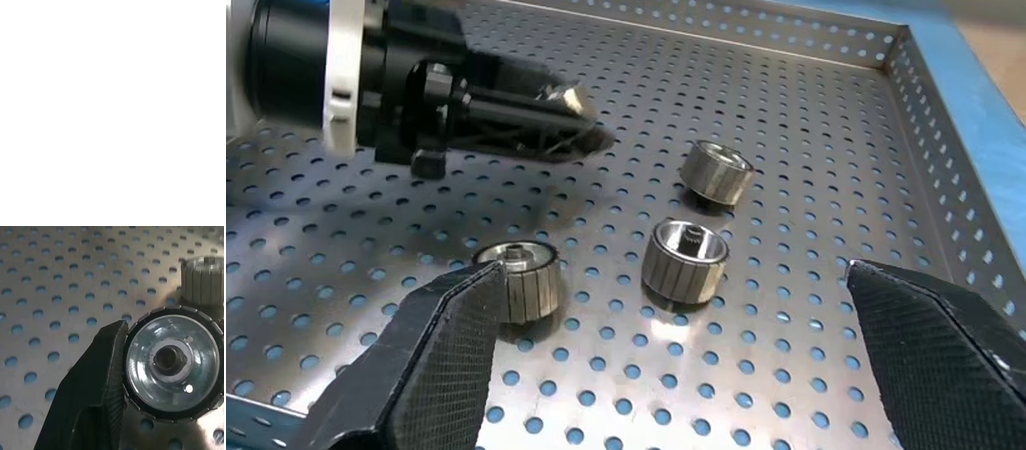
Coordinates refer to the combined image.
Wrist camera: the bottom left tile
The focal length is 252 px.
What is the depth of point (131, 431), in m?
0.117
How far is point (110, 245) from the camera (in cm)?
22.7
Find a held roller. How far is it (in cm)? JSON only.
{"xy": [173, 365], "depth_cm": 9.0}
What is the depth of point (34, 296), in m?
0.175
